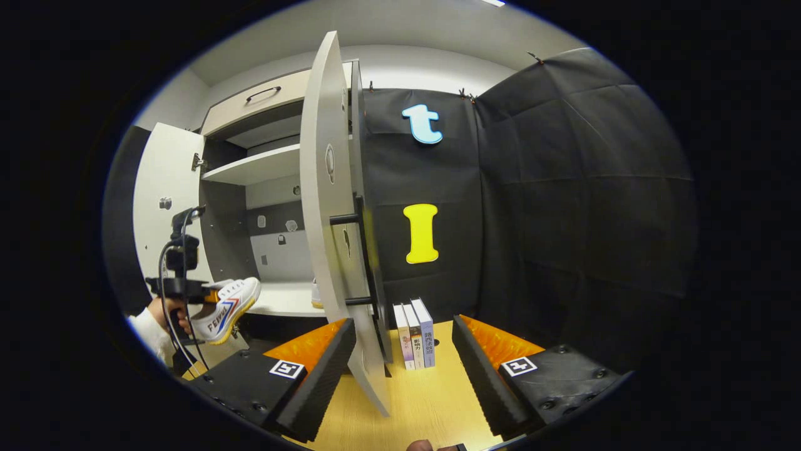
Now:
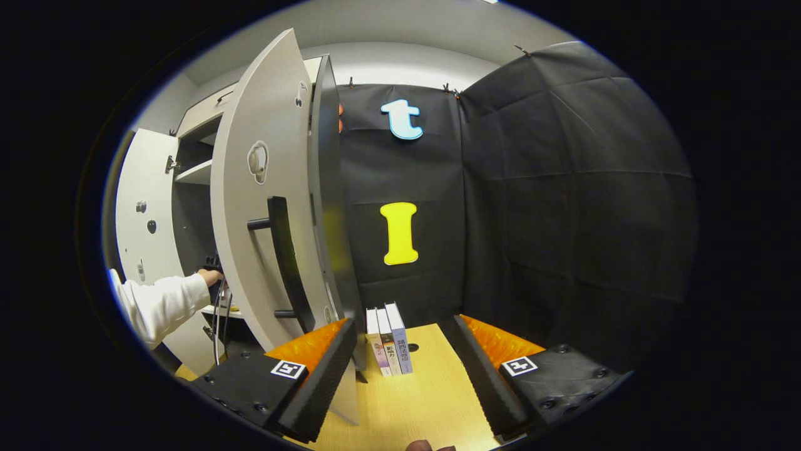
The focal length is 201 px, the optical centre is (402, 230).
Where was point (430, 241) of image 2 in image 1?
[450, 241]
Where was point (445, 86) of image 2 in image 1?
[461, 91]
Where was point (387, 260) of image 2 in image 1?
[409, 259]
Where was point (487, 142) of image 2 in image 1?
[503, 147]
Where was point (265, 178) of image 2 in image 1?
[334, 178]
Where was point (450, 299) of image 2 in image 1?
[467, 296]
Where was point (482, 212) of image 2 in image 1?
[499, 213]
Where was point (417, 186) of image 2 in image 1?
[437, 188]
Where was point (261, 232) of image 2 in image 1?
[337, 227]
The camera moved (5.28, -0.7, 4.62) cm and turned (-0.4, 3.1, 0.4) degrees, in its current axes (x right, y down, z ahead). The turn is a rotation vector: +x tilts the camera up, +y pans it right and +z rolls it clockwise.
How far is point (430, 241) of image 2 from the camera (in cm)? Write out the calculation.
In image 1: (450, 241)
Lens distortion: small
Corrected for the turn = (450, 241) rotated by (0.4, -3.1, -0.4) degrees = (439, 239)
Shift in x = 439 - 430 = 9 px, too small to triangulate
Estimated depth: about 98.6 cm
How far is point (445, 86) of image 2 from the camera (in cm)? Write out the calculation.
In image 1: (461, 91)
Lens distortion: too large to triangulate
Estimated depth: about 94.9 cm
